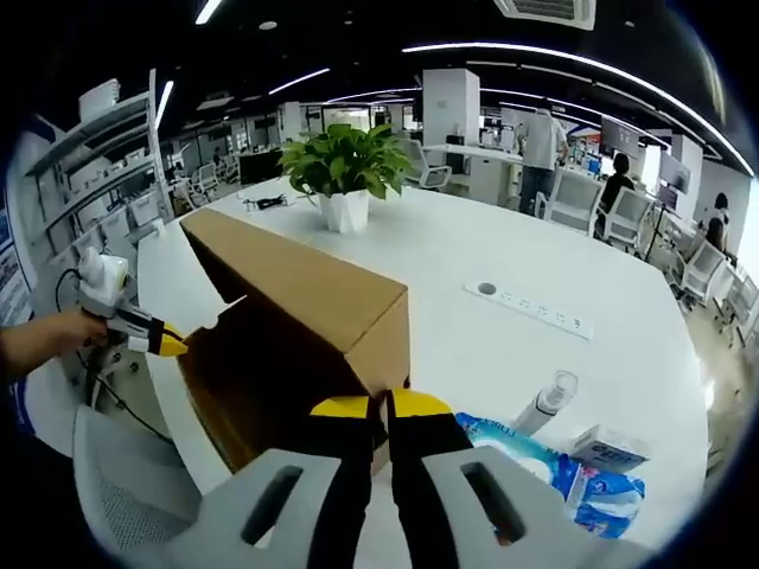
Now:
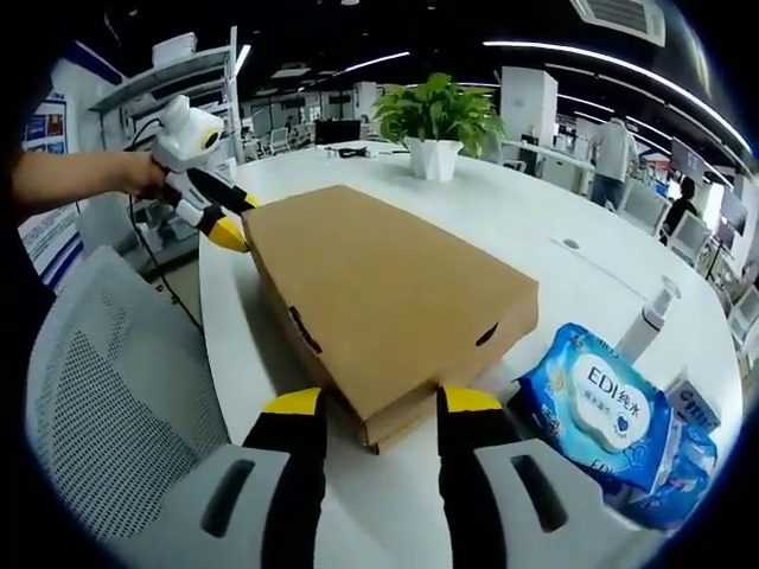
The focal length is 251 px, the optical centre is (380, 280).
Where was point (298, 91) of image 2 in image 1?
[223, 121]
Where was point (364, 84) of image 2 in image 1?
[288, 105]
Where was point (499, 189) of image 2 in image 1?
[416, 225]
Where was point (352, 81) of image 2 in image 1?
[276, 103]
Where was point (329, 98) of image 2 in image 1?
[254, 123]
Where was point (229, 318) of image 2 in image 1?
[191, 432]
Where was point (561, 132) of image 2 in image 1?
[487, 124]
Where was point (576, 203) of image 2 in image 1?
[499, 221]
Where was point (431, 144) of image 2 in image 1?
[338, 198]
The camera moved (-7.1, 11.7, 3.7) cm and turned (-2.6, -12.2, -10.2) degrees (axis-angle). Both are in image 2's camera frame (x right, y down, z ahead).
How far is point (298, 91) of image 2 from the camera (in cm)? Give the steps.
Same point in image 1: (223, 121)
Lens distortion: too large to triangulate
Depth by eye ≈ 516.4 cm
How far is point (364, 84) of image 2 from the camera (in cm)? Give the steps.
Same point in image 1: (288, 105)
Lens distortion: too large to triangulate
Depth by eye ≈ 527.3 cm
